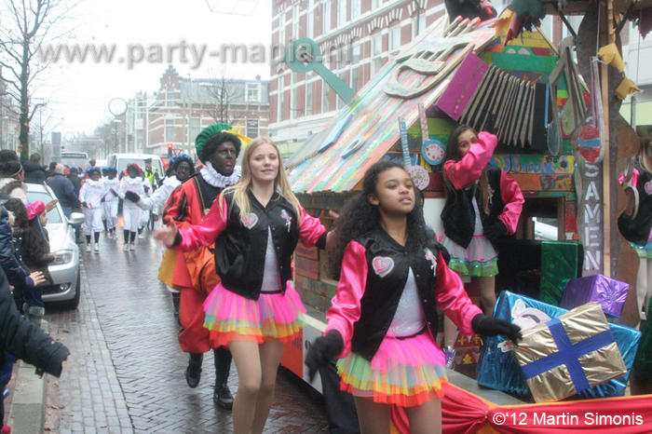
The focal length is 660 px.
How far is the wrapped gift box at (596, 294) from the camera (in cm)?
355.1
